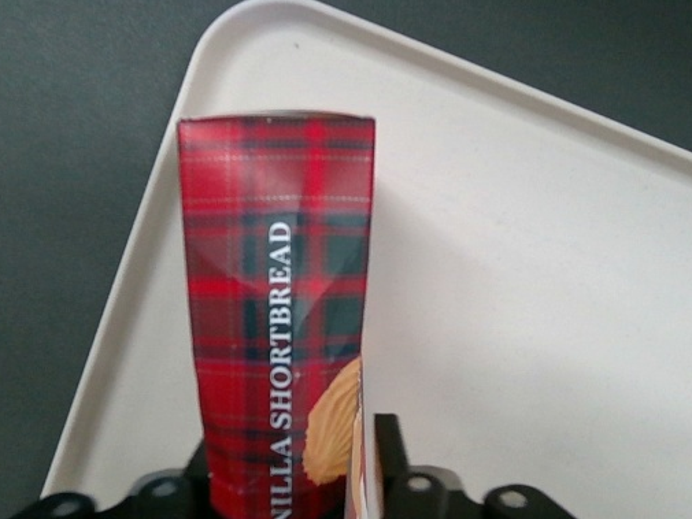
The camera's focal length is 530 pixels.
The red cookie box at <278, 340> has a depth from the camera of 103 mm.
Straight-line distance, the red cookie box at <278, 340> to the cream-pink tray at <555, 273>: 148 mm.
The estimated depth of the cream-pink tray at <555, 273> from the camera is 214 mm.
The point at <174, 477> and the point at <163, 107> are 142 mm apart.
